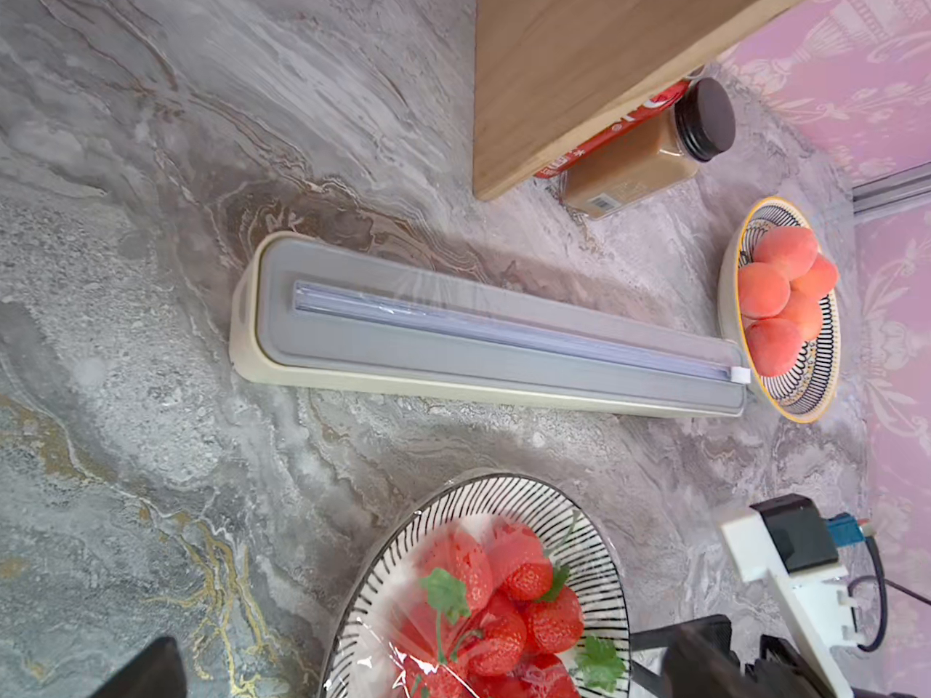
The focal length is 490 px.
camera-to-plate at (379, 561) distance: 24.6 centimetres
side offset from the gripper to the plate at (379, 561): Left: 2.4 centimetres
